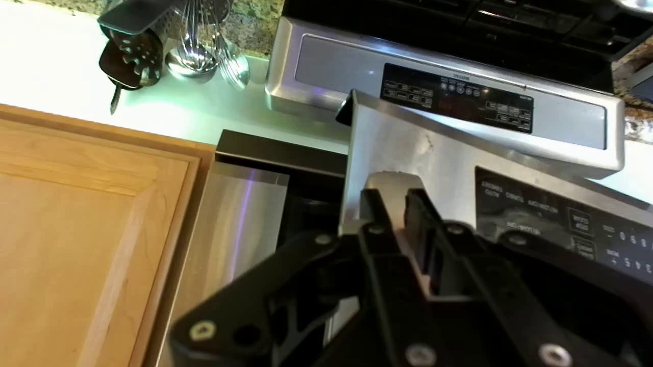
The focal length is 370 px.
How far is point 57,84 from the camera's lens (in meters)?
0.777

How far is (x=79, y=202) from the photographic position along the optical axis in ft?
1.285

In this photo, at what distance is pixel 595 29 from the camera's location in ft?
2.588

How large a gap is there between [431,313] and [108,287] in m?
0.376

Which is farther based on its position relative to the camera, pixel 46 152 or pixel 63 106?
pixel 63 106

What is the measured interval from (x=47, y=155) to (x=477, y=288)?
0.460 m

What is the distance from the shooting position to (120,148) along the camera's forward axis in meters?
0.413

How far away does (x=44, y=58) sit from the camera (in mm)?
794

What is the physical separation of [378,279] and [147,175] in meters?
0.377

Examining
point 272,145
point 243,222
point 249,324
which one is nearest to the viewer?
point 249,324

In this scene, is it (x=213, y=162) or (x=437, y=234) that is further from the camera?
(x=213, y=162)

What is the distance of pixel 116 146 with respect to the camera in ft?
1.356

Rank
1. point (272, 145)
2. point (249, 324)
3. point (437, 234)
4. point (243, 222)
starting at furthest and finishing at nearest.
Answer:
1. point (272, 145)
2. point (243, 222)
3. point (437, 234)
4. point (249, 324)

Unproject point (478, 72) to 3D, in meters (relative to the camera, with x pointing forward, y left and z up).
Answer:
(0.759, -0.303, 0.228)

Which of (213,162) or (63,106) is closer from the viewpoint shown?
(213,162)

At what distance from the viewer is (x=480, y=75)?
759mm

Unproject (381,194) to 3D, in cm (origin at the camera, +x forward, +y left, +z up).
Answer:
(17.0, -2.4, -0.5)

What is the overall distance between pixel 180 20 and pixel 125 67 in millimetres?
131

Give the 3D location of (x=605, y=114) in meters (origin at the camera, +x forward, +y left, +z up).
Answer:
(0.790, -0.584, 0.147)

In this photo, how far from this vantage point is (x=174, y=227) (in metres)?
0.387

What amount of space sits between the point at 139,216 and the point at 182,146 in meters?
0.095

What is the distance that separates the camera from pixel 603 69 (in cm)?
85.6

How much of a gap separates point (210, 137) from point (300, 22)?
11.69 inches
